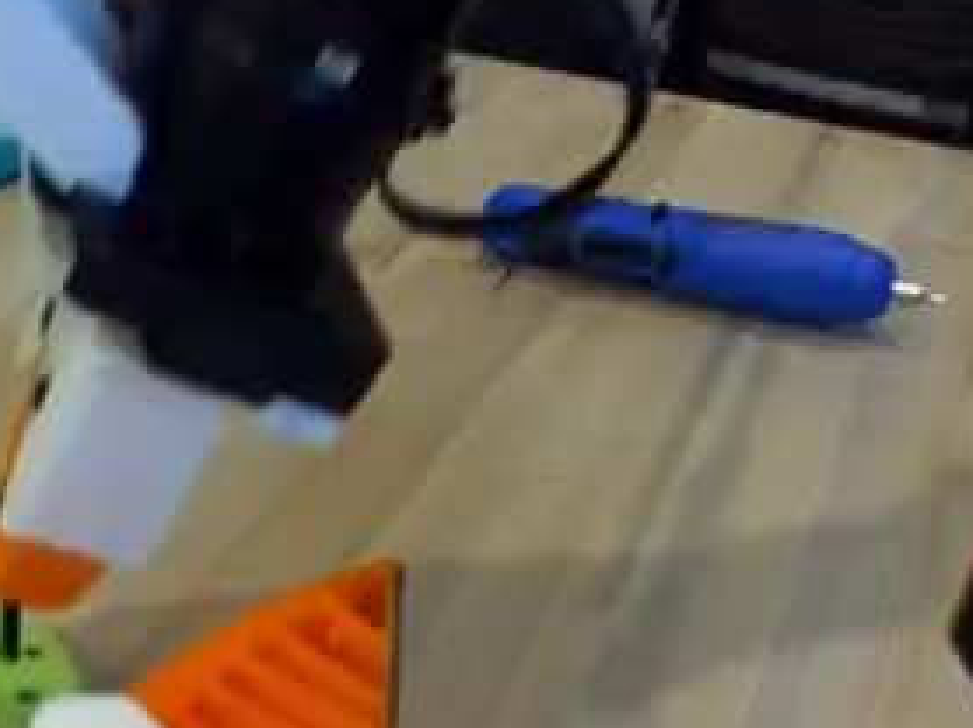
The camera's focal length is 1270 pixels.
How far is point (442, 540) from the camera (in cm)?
47.6
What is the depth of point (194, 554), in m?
0.460
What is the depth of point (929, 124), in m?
1.666
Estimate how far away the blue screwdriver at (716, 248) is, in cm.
60.6
